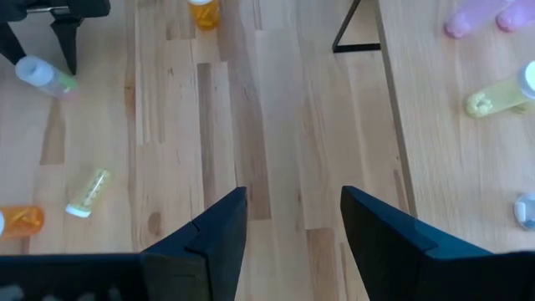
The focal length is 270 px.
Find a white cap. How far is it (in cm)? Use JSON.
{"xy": [34, 70], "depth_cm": 32.5}
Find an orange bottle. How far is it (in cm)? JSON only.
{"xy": [21, 217], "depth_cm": 31.1}
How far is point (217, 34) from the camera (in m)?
0.400
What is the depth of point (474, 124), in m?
0.243
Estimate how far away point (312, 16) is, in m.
0.414
